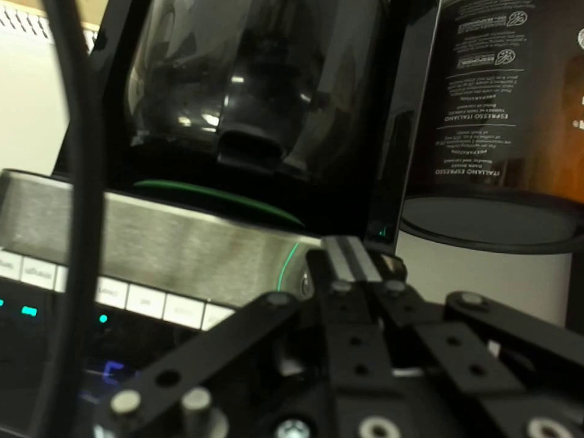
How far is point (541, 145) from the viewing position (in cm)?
31.0

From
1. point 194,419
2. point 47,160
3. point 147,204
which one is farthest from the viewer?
point 47,160

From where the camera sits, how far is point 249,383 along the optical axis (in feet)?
0.374

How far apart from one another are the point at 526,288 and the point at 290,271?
41.8cm

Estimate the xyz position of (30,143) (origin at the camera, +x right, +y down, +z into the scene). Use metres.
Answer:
(-0.307, -0.089, 0.504)

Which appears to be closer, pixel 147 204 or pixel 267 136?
pixel 267 136

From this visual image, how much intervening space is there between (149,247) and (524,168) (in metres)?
0.251

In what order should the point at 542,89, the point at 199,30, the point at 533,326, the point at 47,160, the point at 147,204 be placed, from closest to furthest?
the point at 533,326 < the point at 147,204 < the point at 199,30 < the point at 542,89 < the point at 47,160

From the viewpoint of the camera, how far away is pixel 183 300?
174 millimetres

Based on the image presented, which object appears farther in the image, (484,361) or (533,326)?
(533,326)

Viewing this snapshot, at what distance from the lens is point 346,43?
0.228 meters

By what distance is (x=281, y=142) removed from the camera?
168 millimetres

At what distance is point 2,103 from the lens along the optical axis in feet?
1.639

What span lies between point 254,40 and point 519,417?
0.454 ft

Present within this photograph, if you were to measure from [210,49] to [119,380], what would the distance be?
16.1 centimetres

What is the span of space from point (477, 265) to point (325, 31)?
15.88 inches

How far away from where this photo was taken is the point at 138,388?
0.087 meters

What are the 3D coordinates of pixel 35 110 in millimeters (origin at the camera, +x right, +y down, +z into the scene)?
(-303, -129, 509)

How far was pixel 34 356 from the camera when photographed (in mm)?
177

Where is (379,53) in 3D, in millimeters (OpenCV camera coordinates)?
(48, -93, 254)

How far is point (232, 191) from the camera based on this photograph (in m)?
0.223

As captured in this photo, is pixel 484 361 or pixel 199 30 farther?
pixel 199 30

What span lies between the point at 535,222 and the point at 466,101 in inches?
3.96
